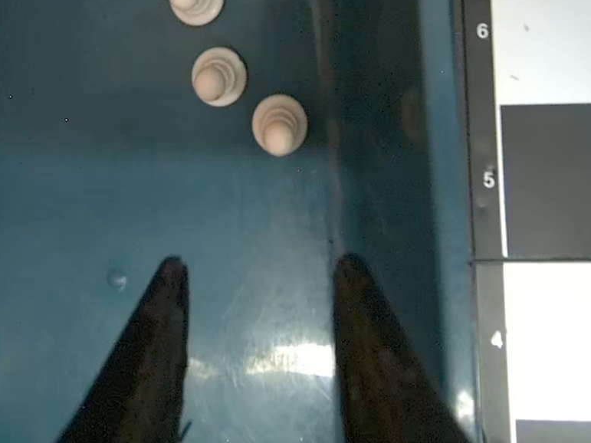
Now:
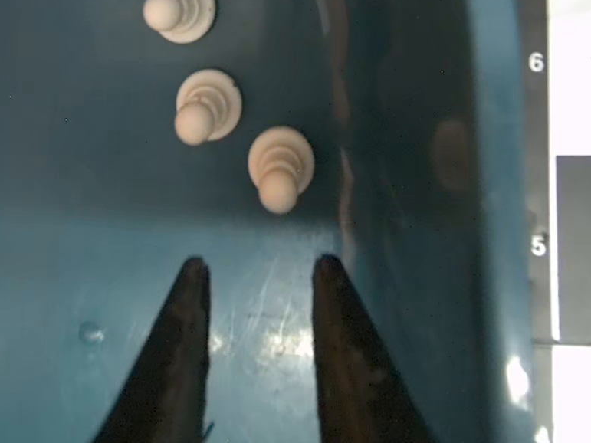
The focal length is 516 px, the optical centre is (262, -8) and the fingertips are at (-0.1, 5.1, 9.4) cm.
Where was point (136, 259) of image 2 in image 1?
[157, 206]
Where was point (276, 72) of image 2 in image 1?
[274, 48]
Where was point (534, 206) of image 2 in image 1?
[484, 148]
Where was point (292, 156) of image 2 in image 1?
[289, 115]
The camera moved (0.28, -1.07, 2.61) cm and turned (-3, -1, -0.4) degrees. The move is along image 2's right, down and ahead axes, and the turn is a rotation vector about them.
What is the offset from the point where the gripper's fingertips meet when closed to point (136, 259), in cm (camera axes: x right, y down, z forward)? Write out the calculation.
Match in image 1: (157, 206)
Lens distortion: small
Corrected for the turn = (157, 206) rotated by (3, 1, 0.4) degrees = (167, 174)
Shift in y = 174 - 259 = -85 px
Pixels from centre = 174 - (-8) = 182 px
Depth = (focal length * move down - pixels from centre * move ahead) / shift = (516 * (-1.07) - 182 * 2.61) / (-85) = (-552.12 - 475.02) / (-85) = -1027.14 / (-85) = 12.1 cm
Right of the camera ≈ -3.0 cm
Down from the camera ≈ 5.9 cm
Offset = (right, down, depth) - fingertips = (-3.0, 5.9, 12.1) - (-0.1, 5.1, 9.4) = (-2.9, 0.8, 2.7) cm
Would closing now pinch that exact spot? no
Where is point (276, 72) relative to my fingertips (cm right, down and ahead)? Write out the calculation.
Match in image 1: (274, 48)
Lens distortion: small
Corrected for the turn = (274, 48) rotated by (3, 1, 0.4) degrees = (283, 21)
Shift in y = 21 - 72 = -51 px
Pixels from centre = 21 - (-8) = 29 px
Depth = (focal length * move down - pixels from centre * move ahead) / shift = (516 * (-1.07) - 29 * 2.61) / (-51) = (-552.12 - 75.69) / (-51) = -627.81 / (-51) = 12.3 cm
Right of the camera = (x - centre x) * depth / focal length = (276 - 262) * 12.3 / 516 = 0.3 cm
Down from the camera = (y - centre y) * depth / focal length = (72 - (-8)) * 12.3 / 516 = 1.9 cm
Offset = (right, down, depth) - fingertips = (0.3, 1.9, 12.3) - (-0.1, 5.1, 9.4) = (0.4, -3.2, 2.9) cm
Would closing now pinch that exact spot? no
